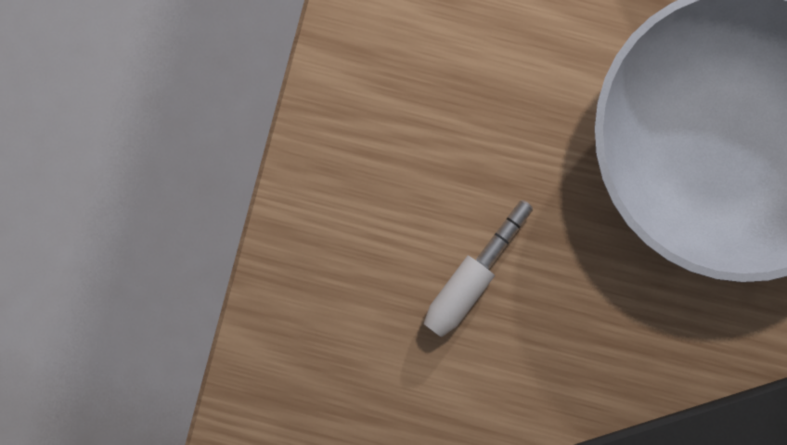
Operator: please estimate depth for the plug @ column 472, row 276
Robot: about 47.5 centimetres
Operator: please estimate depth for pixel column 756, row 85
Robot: about 48.8 centimetres
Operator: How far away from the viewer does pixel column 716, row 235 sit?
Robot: about 47.9 centimetres
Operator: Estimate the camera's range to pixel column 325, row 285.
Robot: about 48.8 centimetres
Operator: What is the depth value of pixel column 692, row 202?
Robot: about 48.5 centimetres
